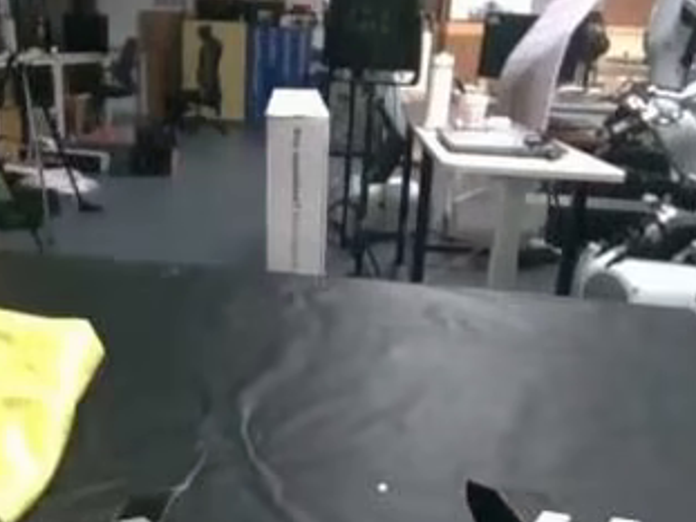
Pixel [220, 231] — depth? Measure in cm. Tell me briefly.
400.0 centimetres.
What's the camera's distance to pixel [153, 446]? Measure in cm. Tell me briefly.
It's roughly 44.8 centimetres from the lens.
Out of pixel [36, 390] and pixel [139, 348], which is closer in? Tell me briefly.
Going with pixel [36, 390].
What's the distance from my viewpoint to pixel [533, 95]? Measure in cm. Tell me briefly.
Depth: 257.4 centimetres.
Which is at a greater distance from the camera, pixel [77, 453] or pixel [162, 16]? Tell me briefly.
That would be pixel [162, 16].
